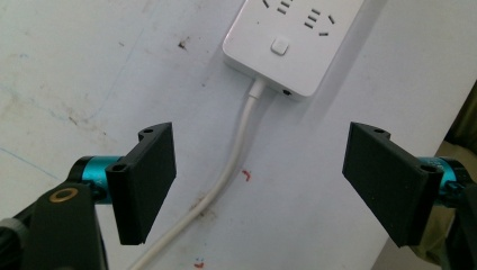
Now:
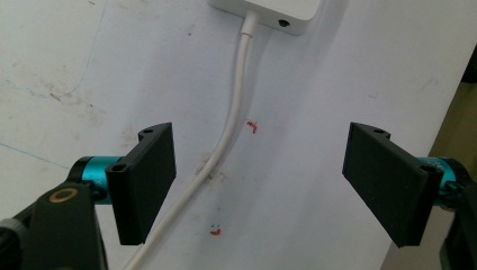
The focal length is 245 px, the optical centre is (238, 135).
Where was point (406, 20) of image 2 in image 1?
[391, 104]
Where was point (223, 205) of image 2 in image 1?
[209, 241]
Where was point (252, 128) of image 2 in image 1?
[246, 177]
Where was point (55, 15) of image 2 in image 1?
[87, 49]
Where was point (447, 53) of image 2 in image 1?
[422, 137]
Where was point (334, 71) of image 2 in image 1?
[325, 137]
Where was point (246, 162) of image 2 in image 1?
[237, 206]
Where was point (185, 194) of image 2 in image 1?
[176, 226]
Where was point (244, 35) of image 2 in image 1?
[251, 97]
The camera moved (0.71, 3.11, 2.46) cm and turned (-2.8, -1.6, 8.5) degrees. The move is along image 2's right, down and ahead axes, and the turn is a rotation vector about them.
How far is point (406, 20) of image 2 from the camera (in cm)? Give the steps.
In image 1: (391, 104)
Lens distortion: small
With the camera's turn undone = (391, 104) rotated by (2.8, 1.6, -8.5) degrees = (395, 68)
Shift in y = 68 − 20 = 48 px
Pixels from centre = 68 − 135 = -67 px
Depth = (focal length × move down − pixels from centre × move ahead) ÷ shift = (245 × 3.11 − (-67) × 2.46) ÷ 48 = (761.95 − (-164.82)) ÷ 48 = 926.77 ÷ 48 = 19.3 cm
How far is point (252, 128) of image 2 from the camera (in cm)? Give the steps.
In image 1: (246, 177)
Lens distortion: small
With the camera's turn undone = (246, 177) rotated by (2.8, 1.6, -8.5) degrees = (258, 163)
Shift in y = 163 − 128 = 35 px
Pixels from centre = 163 − 135 = 28 px
Depth = (focal length × move down − pixels from centre × move ahead) ÷ shift = (245 × 3.11 − 28 × 2.46) ÷ 35 = (761.95 − 68.88) ÷ 35 = 693.07 ÷ 35 = 19.8 cm
